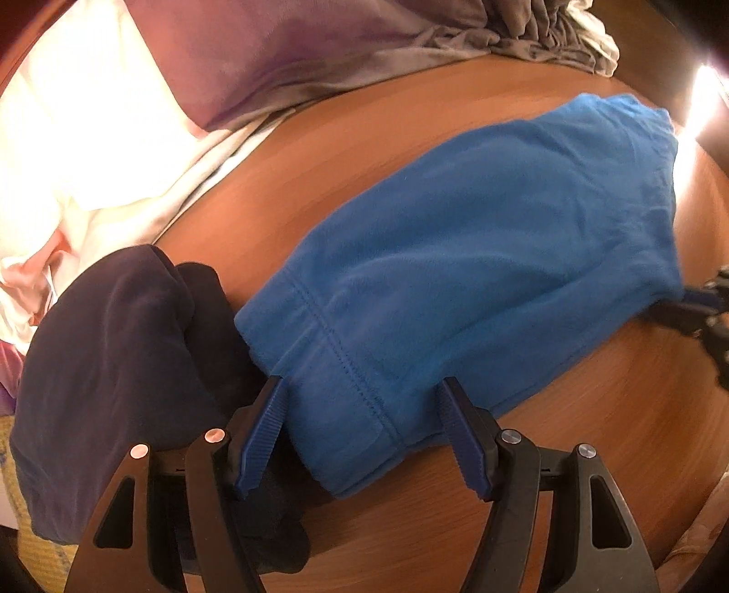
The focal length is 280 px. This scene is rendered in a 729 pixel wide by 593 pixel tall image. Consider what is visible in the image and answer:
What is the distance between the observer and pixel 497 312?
109mm

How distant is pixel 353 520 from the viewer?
0.369 feet

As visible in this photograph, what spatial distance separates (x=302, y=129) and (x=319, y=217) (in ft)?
0.537

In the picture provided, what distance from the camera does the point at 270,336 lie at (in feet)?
0.390

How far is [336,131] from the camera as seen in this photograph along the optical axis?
0.253 m

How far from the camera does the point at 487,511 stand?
0.324 feet

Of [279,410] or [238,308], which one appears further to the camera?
[238,308]

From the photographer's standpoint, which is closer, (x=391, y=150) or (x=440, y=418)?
(x=440, y=418)

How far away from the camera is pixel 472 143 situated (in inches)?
5.78

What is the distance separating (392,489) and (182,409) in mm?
101

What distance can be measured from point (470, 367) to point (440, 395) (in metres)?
0.018

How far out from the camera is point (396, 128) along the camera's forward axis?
231 millimetres

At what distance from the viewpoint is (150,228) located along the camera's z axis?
0.810 feet

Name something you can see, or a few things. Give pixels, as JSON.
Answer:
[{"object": "pale cloth", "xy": [702, 543]}, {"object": "dark navy garment", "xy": [114, 347]}, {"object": "brown wooden table", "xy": [645, 426]}]

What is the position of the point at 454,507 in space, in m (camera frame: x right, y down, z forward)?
(0.044, 0.095, 0.104)

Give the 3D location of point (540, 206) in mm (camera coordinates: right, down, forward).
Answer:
(97, -55, 123)

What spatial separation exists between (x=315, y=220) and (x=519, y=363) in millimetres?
164

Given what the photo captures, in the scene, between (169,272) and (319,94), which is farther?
(319,94)
